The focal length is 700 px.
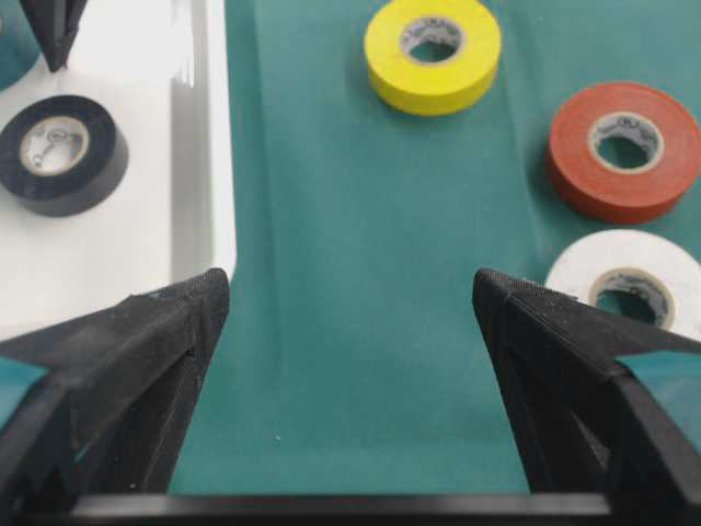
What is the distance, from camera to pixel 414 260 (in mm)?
349

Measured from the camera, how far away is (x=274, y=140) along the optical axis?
0.39 m

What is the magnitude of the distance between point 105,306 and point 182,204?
0.07 meters

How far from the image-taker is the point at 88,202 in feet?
1.22

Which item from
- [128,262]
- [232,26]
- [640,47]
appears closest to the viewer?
[128,262]

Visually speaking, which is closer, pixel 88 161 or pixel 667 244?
pixel 667 244

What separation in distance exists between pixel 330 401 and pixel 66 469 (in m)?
0.24

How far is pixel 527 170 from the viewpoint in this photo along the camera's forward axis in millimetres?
365

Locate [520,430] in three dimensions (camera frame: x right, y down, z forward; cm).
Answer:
(3.5, 3.4, 13.6)

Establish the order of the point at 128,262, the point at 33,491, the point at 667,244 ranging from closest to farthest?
the point at 33,491, the point at 667,244, the point at 128,262

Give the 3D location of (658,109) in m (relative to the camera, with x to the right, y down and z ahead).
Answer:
(0.161, -0.076, 0.352)

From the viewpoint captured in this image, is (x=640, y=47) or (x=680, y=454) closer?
(x=680, y=454)

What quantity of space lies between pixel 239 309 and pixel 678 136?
234 mm

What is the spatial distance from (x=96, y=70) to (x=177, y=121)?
67 millimetres

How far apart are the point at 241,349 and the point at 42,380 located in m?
0.25

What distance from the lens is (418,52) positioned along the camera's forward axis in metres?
0.40

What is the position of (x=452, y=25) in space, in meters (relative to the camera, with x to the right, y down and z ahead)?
(0.063, -0.130, 0.388)

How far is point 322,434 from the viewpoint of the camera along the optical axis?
1.038 feet

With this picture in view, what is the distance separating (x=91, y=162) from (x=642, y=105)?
28.6cm

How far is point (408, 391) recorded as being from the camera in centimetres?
32.2

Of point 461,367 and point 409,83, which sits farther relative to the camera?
point 409,83

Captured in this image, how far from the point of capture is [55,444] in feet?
0.29

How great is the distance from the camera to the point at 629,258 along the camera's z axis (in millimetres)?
319
